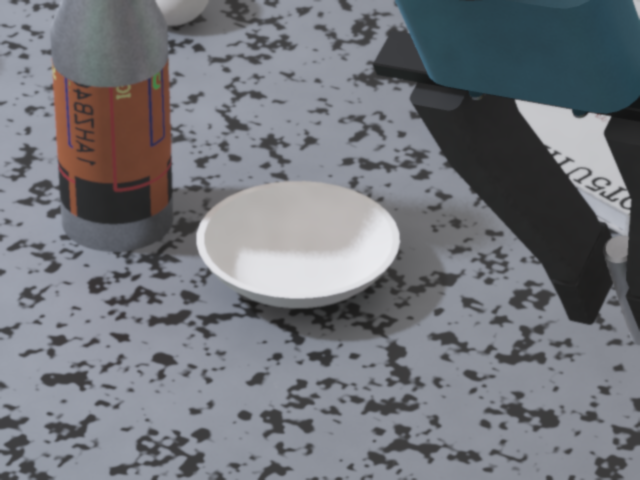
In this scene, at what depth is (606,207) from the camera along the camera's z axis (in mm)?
1207

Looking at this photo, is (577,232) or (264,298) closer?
(577,232)

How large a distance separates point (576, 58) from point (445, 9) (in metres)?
0.040

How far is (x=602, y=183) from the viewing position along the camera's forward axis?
1.214 metres

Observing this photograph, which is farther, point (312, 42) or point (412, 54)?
point (312, 42)

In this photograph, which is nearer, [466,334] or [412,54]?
[412,54]

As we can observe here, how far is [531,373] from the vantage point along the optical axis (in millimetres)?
1121

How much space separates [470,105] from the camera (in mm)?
805

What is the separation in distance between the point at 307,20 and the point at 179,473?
35.6 cm

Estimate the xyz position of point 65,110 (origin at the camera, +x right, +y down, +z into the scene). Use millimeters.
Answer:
(-110, -56, 1157)

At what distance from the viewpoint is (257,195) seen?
1195mm

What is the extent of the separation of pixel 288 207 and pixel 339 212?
2.3 centimetres

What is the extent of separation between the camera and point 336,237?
1.191 m

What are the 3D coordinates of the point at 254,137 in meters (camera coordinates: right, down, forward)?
(-0.031, -0.048, 1.267)

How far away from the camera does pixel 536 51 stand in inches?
29.70

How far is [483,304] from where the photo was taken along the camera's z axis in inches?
45.66
